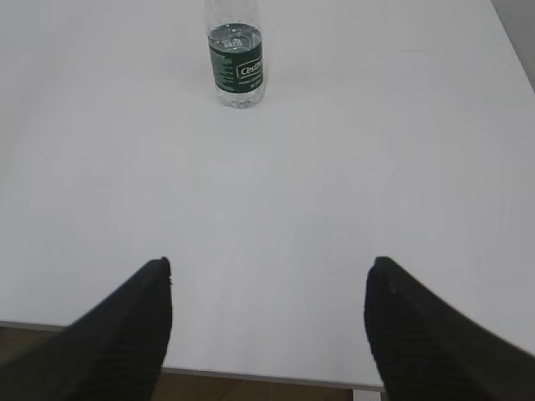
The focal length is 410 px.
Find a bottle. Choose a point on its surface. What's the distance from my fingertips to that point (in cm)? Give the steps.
Where the fingertips would meet: pixel (265, 271), depth: about 12.1 cm
Bottle: pixel (236, 63), depth: about 44.6 cm
Forward = object depth - fingertip depth = 44.6 - 12.1 = 32.5 cm
Right of the fingertips: about -3.5 cm
Down from the fingertips: about -15.9 cm
Straight-line distance = sqrt(forward^2 + right^2 + down^2) = sqrt(32.5^2 + (-3.5)^2 + (-15.9)^2) = 36.3 cm
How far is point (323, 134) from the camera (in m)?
0.47
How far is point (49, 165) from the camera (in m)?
0.45
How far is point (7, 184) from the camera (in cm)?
43.5
